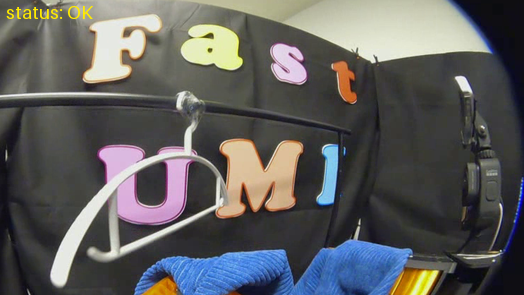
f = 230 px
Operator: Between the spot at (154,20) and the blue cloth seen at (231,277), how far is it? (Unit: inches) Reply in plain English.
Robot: Somewhere around 34.4 in.
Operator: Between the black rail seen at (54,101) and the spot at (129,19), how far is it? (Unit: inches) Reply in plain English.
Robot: It's about 26.8 in.
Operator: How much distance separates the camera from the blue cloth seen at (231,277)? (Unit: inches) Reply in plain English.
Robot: Its depth is about 4.0 in.
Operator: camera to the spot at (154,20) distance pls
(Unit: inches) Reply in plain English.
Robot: Roughly 24.9 in from the viewpoint.
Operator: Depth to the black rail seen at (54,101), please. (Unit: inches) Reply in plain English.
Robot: It's about 6.1 in away.
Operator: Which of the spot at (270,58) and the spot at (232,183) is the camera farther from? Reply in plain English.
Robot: The more distant is the spot at (270,58).
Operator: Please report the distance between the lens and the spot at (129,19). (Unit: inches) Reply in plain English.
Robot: The spot at (129,19) sits about 23.1 in away.
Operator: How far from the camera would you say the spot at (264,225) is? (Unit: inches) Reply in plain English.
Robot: Roughly 30.7 in.
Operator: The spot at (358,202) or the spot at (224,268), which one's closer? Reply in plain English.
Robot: The spot at (224,268) is nearer the lens.
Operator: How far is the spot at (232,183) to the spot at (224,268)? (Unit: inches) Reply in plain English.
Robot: Estimated: 24.1 in.
